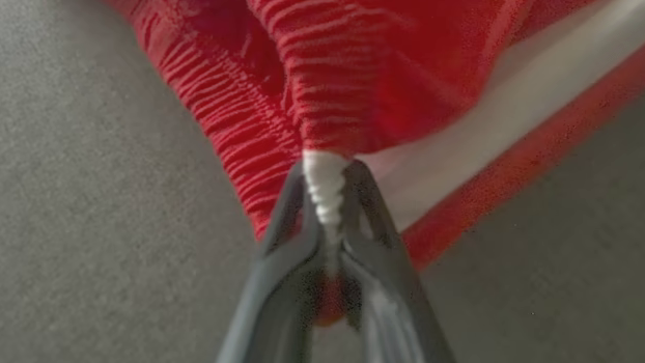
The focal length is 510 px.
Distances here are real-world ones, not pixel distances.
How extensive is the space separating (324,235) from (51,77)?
0.131m

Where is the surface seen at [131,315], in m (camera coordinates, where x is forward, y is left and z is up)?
(0.141, 0.050, -0.035)

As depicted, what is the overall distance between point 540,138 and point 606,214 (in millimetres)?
27

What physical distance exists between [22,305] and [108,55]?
79 mm

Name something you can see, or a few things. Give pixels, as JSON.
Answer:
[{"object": "gathered waistband", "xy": [288, 16]}]

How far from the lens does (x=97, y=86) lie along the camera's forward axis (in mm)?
163

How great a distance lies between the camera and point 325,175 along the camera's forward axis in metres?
0.090

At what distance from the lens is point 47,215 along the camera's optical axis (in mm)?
152

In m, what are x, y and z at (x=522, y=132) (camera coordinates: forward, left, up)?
(0.125, -0.049, 0.012)

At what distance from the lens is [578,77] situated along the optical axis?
130 millimetres

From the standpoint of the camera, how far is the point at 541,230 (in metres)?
0.135

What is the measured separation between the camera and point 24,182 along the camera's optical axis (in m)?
0.157

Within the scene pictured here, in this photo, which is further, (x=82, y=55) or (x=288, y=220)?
(x=82, y=55)

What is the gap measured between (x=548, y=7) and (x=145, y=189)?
12.7cm

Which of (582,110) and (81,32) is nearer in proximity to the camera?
(582,110)

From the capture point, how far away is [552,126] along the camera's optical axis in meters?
0.131

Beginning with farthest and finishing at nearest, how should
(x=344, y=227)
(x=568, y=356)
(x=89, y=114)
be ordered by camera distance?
1. (x=89, y=114)
2. (x=568, y=356)
3. (x=344, y=227)

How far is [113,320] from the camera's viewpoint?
0.463 feet
